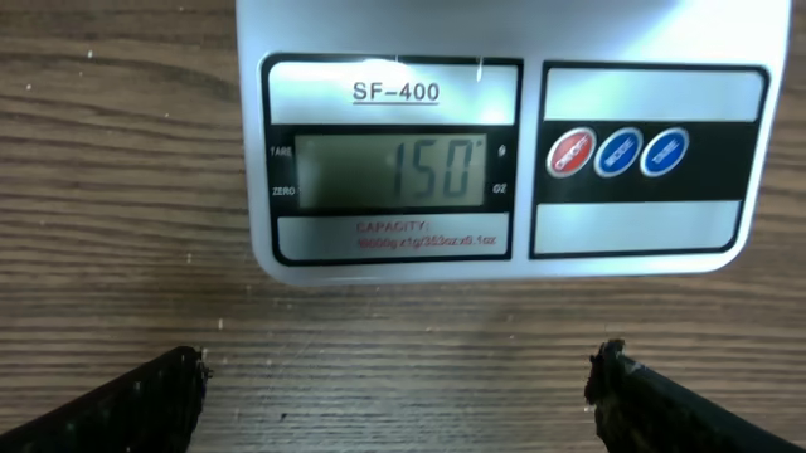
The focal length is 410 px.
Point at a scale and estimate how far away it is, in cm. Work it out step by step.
Position in the image: (504, 165)
Edge pixels: (246, 142), (767, 142)
Apparent span = 767 - 246 = 521 px
Actual span ~ 15.1 cm
Distance = focal length * actual span / apparent span = 410 * 15.1 / 521 = 11.9 cm
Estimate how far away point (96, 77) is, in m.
0.118
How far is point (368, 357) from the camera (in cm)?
13.5
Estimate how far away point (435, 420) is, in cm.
14.0
